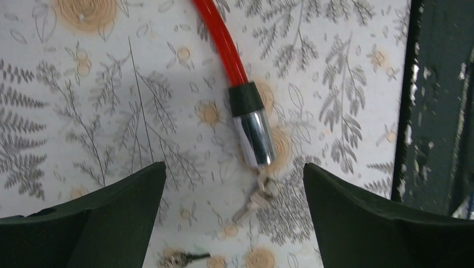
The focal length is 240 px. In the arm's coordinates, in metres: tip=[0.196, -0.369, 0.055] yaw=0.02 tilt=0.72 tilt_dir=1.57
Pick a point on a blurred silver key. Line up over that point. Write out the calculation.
Blurred silver key: pixel (255, 199)
Going straight down, the gripper lands at: (234, 150)
Error right in the picture ~ 0.018 m
Error up in the picture ~ -0.043 m
Picture right, in the arm's axes = (cos(yaw), sin(yaw)) = (cos(0.02), sin(0.02)) = (1.000, 0.020)
Picture up, in the arm's axes = (-sin(yaw), cos(yaw)) = (-0.020, 1.000)
Move = error right * picture right + error up * picture up = 0.018 * (1.000, 0.020) + (-0.043) * (-0.020, 1.000) = (0.019, -0.043) m
Target = tip + move = (0.196, -0.369) + (0.019, -0.043) = (0.215, -0.412) m
Distance to move = sqrt(0.019**2 + (-0.043)**2) = 0.047 m
Lined up already (within 0.02 m)? 0.047 >= 0.02, so no
